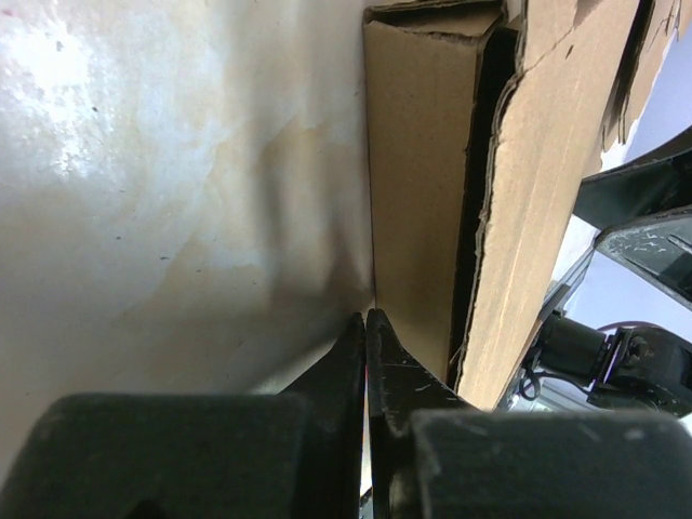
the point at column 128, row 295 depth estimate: 8.0 centimeters
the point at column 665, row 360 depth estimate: 42.0 centimeters
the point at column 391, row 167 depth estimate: 11.6 centimeters
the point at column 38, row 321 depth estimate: 7.0 centimeters
